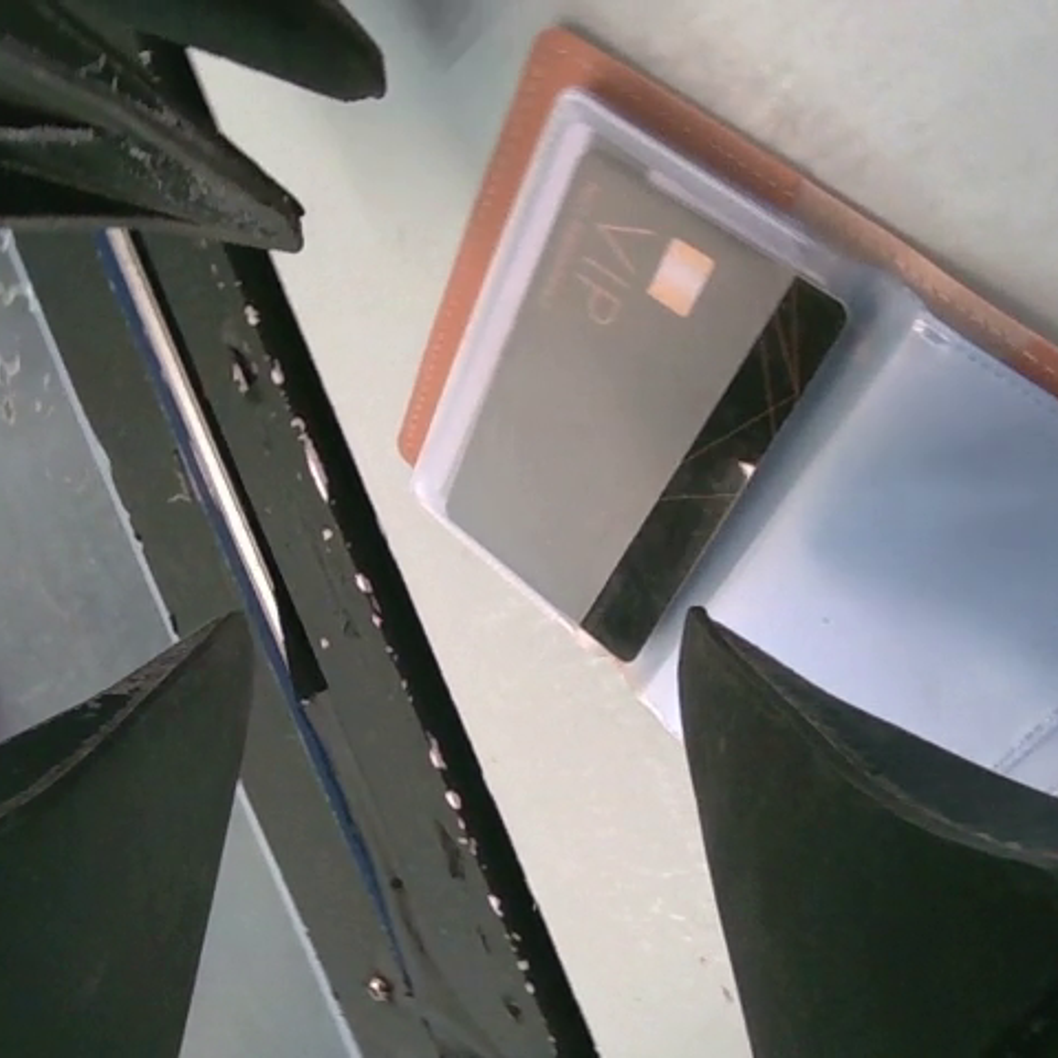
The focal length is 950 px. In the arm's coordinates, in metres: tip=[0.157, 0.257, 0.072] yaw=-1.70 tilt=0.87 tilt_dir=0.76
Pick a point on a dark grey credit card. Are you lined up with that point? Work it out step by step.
Dark grey credit card: at (622, 428)
Spot straight below the gripper: (631, 549)
Offset right in the picture ≈ -0.004 m
Offset up in the picture ≈ 0.024 m
Picture right, in the arm's axes = (cos(yaw), sin(yaw)) = (cos(-1.70), sin(-1.70)) = (-0.129, -0.992)
Picture up, in the arm's axes = (-sin(yaw), cos(yaw)) = (0.992, -0.129)
Move = offset right × picture right + offset up × picture up = -0.004 × (-0.129, -0.992) + 0.024 × (0.992, -0.129) = (0.024, 0.001) m
Goal = tip + move = (0.157, 0.257) + (0.024, 0.001) = (0.181, 0.258) m
Length of the move = √(0.024² + 0.001²) = 0.024 m
Lined up (within 0.02 m)? 0.024 ≥ 0.02, so no
